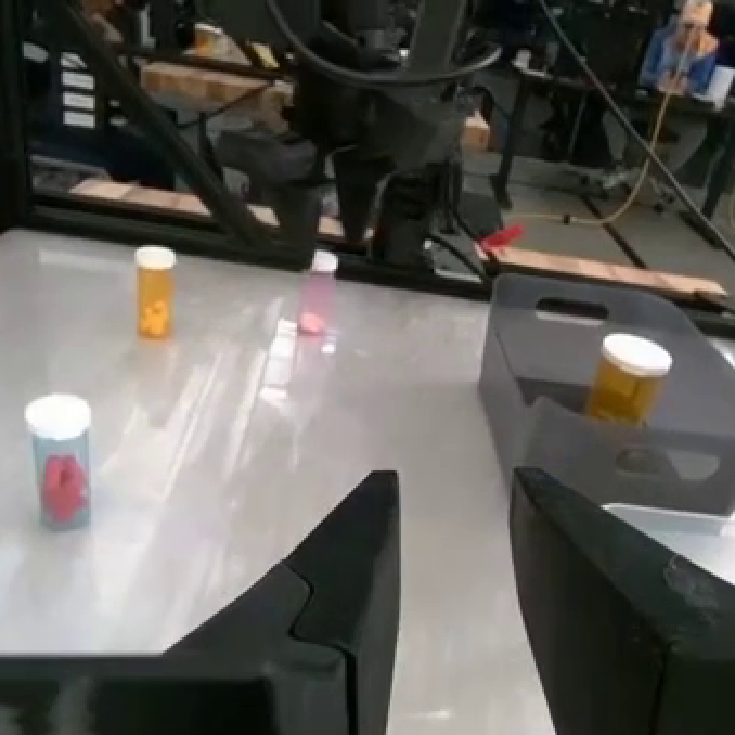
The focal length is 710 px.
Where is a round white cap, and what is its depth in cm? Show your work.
Pixel: (55, 413)
Endpoints: (27, 417), (89, 417)
Span in the image = 89 - 27 = 62 px
Actual span ~ 2.6 cm
Distance = focal length * actual span / span in the image = 710 * 2.6 / 62 = 29.8 cm
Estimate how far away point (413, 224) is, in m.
0.648
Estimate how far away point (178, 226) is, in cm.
66.1
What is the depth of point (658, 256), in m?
3.394
